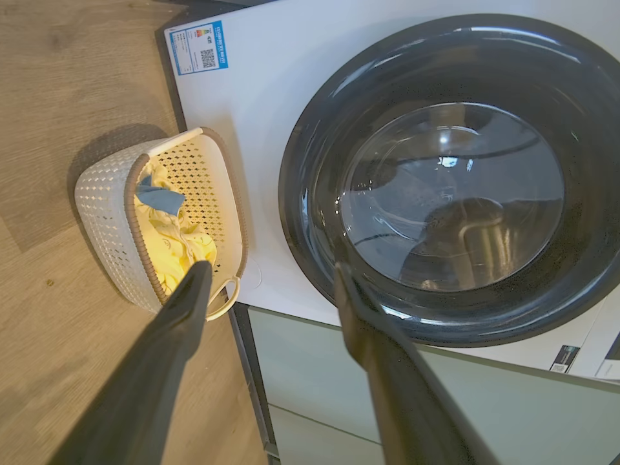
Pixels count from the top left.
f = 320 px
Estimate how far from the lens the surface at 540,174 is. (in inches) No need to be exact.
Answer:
17 in
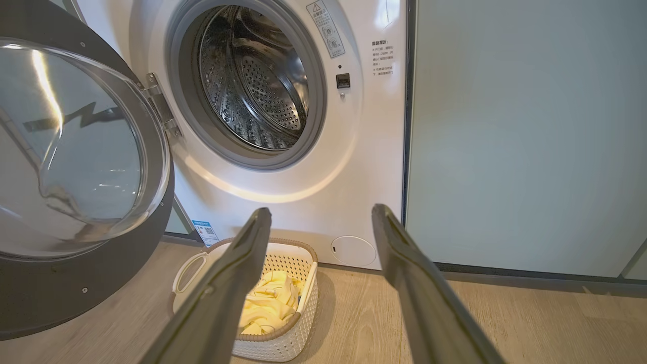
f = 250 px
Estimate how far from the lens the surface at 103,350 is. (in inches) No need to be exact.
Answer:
23 in
